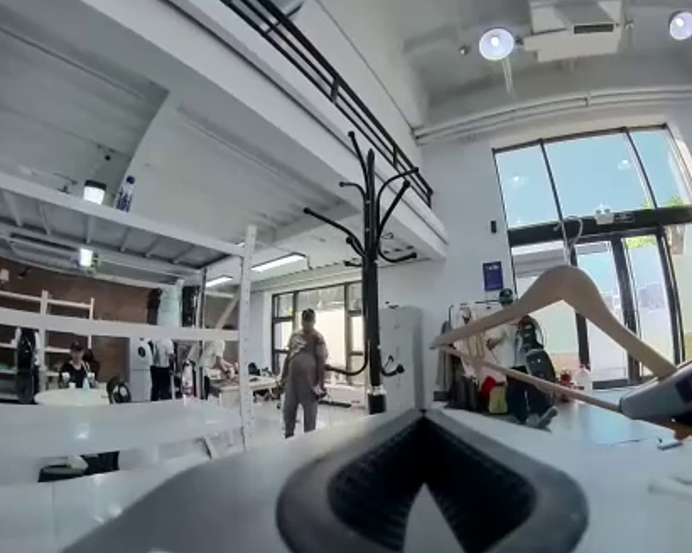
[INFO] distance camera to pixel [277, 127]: 143.7 cm
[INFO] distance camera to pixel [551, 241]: 294.1 cm
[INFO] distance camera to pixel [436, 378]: 348.3 cm
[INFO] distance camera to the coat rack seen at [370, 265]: 71.5 cm
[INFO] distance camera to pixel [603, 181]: 249.5 cm
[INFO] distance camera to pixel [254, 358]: 566.1 cm
